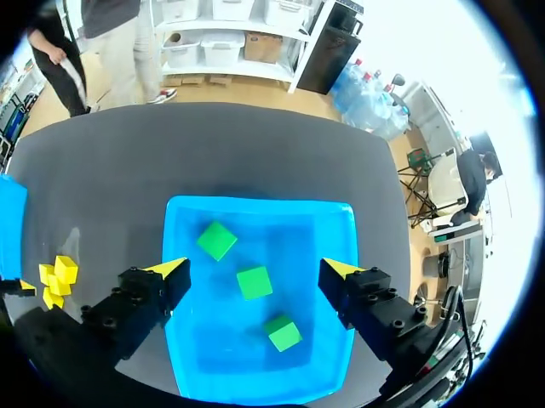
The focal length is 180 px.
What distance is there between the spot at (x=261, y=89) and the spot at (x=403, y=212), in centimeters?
roughly 131.6 centimeters

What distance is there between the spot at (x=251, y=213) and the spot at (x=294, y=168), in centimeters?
roughly 12.5 centimeters

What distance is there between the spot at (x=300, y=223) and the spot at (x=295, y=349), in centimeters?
roughly 17.1 centimeters

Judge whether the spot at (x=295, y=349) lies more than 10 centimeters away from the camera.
yes

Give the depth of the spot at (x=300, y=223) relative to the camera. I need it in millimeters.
roughly 211 millimeters

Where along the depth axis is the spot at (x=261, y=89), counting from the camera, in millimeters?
roughly 1214 millimeters

